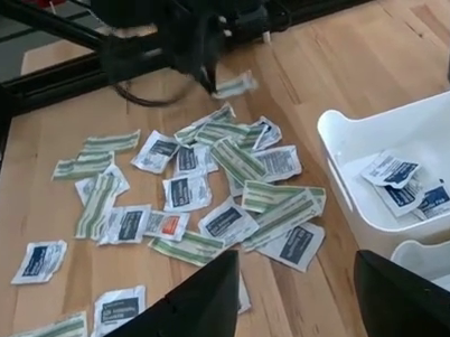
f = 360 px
the white sachet at column 120, row 303 forward distance from tips along the gripper's axis: 195 mm
tool tip to the pale-green-and-white strip at column 197, row 247 along axis: 231 mm
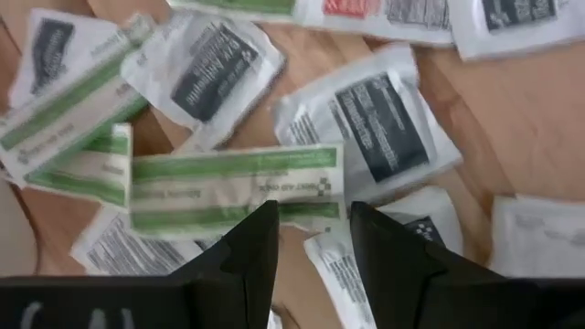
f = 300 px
the green-and-white strip at column 90, row 100 forward distance from tips along the gripper's axis: 36 mm
tool tip to the green-striped strip at column 157, row 168 along axis: 19 mm
